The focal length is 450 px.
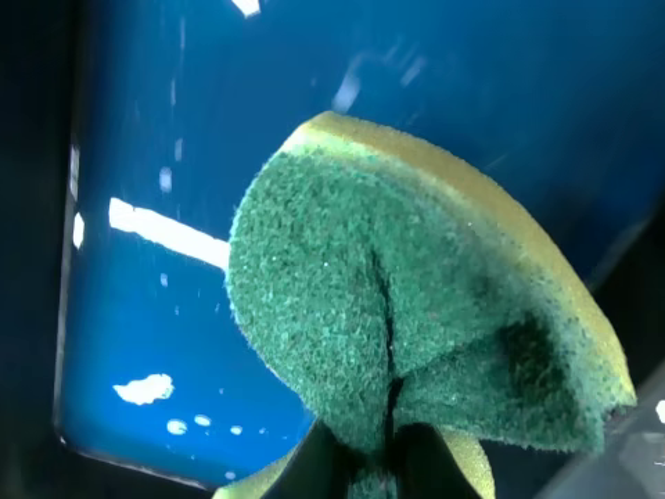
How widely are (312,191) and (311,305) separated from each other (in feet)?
0.062

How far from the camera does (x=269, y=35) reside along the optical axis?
12.2 centimetres

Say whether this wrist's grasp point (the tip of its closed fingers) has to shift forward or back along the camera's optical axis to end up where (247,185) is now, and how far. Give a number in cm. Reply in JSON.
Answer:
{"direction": "forward", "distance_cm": 4.9}

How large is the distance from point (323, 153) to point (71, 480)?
0.699 ft

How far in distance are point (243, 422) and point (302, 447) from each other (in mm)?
141

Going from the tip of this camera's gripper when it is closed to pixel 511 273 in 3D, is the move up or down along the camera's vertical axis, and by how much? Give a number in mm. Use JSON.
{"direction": "up", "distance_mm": 30}

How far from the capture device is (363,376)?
0.075m

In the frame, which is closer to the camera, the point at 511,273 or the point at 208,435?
the point at 511,273

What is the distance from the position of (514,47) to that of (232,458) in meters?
0.201

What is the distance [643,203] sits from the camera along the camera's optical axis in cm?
12.8

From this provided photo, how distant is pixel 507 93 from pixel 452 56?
1.9 centimetres

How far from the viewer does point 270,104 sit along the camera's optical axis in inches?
5.14

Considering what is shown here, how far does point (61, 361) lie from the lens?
19.1 cm

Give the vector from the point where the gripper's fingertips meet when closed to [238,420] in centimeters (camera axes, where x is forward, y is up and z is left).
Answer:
(10.3, -4.0, 4.8)

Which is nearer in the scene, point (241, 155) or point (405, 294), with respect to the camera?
point (405, 294)

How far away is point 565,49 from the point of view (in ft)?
0.368

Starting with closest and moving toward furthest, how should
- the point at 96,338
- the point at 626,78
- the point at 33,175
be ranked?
1. the point at 626,78
2. the point at 33,175
3. the point at 96,338

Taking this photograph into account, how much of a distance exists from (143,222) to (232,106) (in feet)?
0.170

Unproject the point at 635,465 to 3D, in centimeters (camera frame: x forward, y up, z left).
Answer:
(18.4, -9.5, -13.4)

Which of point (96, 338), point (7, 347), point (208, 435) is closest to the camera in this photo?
point (7, 347)

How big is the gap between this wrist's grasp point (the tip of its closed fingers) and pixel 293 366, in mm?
27

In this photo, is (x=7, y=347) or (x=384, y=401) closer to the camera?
(x=384, y=401)

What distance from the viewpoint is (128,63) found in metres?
0.130

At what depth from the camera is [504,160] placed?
0.423 ft

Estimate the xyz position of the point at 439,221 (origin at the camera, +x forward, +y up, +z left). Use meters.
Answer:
(0.069, 0.004, -0.017)

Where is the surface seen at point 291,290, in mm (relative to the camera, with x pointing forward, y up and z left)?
(76, -7, 7)

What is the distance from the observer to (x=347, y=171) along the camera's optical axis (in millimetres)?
73
